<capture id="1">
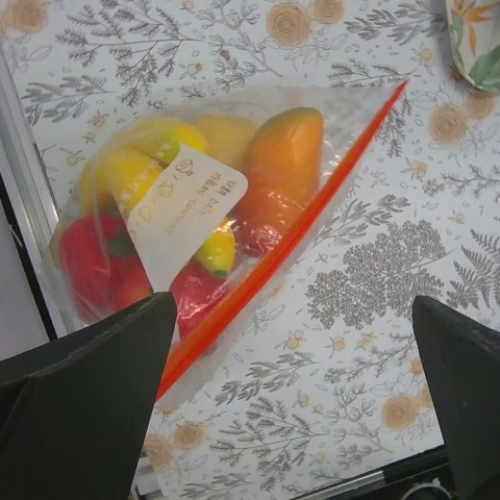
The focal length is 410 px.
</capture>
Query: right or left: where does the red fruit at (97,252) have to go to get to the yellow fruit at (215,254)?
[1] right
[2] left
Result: [1]
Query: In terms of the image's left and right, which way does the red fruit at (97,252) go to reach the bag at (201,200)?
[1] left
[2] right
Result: [2]
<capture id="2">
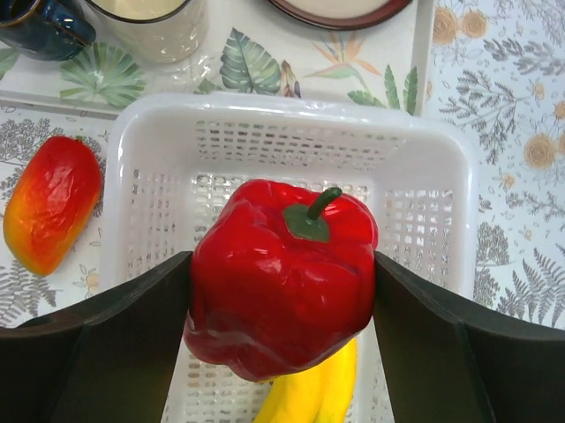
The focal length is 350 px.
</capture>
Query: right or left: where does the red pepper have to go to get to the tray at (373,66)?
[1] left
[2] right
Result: [2]
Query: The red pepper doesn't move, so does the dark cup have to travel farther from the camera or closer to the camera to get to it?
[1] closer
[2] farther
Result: [1]
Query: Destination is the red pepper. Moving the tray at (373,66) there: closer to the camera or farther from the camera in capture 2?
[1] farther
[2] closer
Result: [2]
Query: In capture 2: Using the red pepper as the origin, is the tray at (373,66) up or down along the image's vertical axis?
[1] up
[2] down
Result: [1]
